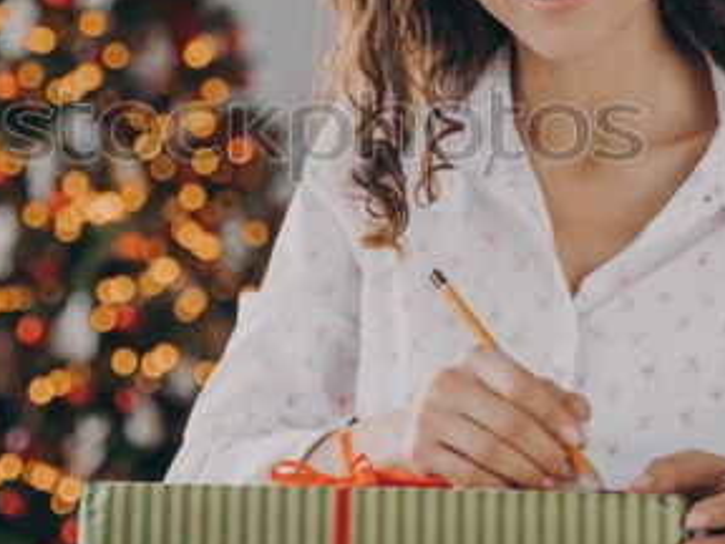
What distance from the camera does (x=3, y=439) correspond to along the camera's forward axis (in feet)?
11.5

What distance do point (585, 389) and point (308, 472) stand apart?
0.31m

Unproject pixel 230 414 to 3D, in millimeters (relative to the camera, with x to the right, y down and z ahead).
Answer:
(-100, 107, 1701)

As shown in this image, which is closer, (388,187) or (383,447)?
(383,447)

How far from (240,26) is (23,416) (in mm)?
791

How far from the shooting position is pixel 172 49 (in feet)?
11.6

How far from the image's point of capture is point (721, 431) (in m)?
1.66

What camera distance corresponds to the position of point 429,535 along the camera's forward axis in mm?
1173

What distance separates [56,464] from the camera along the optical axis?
3.47m

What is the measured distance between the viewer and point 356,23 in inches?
76.2

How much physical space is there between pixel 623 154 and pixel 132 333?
5.65 ft

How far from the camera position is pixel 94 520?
4.06ft

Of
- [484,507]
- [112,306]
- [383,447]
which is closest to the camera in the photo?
[484,507]

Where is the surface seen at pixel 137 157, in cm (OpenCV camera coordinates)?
(-35, -18, 347)

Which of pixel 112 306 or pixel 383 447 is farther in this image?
pixel 112 306

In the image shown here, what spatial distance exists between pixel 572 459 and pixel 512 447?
0.04 m

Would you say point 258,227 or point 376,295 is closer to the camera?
point 376,295

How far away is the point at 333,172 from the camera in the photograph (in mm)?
1838

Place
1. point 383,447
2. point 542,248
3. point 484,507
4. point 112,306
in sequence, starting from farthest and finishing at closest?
1. point 112,306
2. point 542,248
3. point 383,447
4. point 484,507

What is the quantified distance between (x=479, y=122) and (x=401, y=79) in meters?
0.09

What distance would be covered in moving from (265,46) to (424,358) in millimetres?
2308

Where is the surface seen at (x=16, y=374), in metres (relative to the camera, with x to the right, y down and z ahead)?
(-0.53, 0.16, 3.46)

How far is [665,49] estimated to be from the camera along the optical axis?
1.85 m
